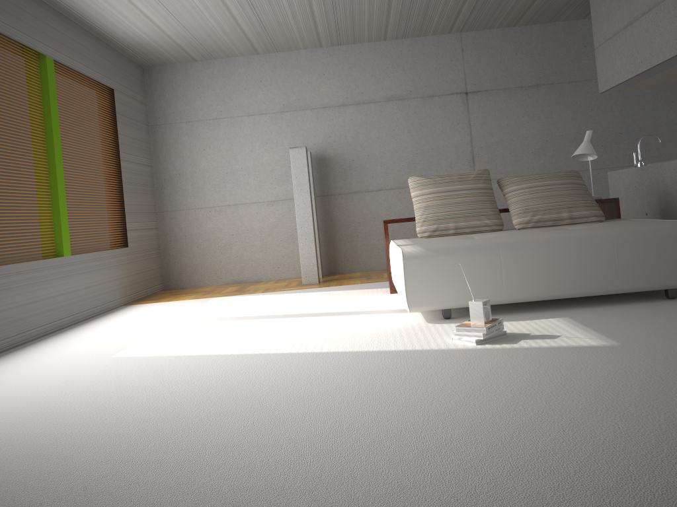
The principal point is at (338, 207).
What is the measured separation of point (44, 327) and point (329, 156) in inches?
166

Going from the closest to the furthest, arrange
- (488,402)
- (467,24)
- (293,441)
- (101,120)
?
(293,441) → (488,402) → (101,120) → (467,24)

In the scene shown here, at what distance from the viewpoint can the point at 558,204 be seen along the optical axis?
5199mm

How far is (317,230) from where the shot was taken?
7727 millimetres

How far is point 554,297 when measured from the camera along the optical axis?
158 inches

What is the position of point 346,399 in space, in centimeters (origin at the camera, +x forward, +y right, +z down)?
(256, 4, 84)

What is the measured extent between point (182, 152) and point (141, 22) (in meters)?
2.12

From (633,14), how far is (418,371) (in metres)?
4.98

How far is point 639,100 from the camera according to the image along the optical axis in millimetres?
7912

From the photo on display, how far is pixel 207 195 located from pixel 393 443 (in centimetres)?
652

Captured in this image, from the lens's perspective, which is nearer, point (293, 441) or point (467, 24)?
point (293, 441)

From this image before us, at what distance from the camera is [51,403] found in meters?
2.95

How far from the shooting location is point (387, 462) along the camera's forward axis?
187 centimetres

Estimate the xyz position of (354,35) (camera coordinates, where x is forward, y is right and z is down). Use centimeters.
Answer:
(771, 20, -226)

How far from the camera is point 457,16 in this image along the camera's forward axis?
24.1ft

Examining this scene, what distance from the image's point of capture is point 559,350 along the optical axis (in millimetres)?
3018

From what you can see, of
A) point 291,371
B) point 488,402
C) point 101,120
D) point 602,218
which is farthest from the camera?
point 101,120

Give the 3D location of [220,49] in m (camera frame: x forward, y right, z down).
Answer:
(7.75, -1.56, -2.08)

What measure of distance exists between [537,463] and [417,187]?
12.9 ft

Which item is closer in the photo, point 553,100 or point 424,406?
point 424,406

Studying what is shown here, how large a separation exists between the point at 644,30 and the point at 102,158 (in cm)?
599

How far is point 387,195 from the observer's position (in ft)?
26.4
